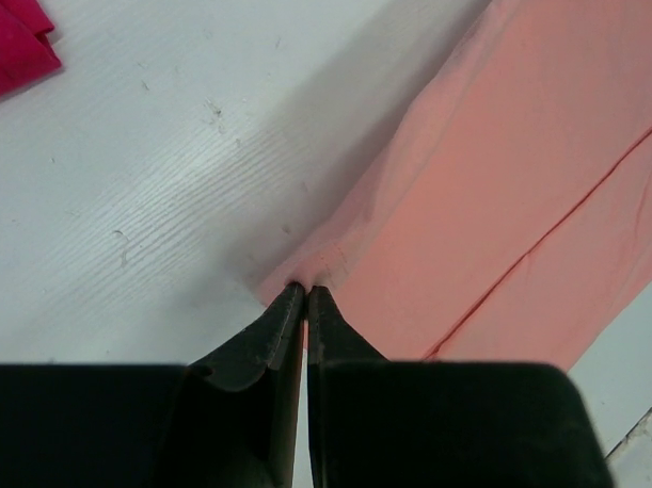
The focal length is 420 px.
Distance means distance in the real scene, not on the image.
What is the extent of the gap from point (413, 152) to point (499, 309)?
0.138m

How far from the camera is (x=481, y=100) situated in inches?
11.80

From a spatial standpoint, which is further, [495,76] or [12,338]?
[495,76]

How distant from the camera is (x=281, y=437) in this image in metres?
0.055

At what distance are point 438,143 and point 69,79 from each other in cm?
23.3

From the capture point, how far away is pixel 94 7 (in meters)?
0.240

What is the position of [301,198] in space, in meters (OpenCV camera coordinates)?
(-0.016, -0.030, 0.275)

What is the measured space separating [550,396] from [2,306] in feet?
0.948

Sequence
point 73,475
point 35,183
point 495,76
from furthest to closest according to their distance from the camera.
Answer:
point 495,76 > point 35,183 > point 73,475

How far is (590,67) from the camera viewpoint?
12.76 inches

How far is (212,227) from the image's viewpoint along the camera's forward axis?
26.2 cm

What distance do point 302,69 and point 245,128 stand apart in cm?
5.4

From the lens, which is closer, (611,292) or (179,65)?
(179,65)

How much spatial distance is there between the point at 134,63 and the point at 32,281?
0.467ft

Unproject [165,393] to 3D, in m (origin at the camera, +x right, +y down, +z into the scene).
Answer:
(-0.013, 0.012, 0.033)

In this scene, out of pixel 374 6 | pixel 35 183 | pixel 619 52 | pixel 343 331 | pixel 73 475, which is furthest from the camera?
pixel 619 52

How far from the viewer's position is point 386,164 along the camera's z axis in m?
0.280

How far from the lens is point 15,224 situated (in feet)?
0.773

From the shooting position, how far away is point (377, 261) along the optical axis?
11.33 inches

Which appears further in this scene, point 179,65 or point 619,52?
point 619,52

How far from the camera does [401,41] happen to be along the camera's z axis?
0.287m

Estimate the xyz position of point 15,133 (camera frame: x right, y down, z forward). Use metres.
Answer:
(-0.177, -0.063, 0.234)

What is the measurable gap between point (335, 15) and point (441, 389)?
0.290 metres
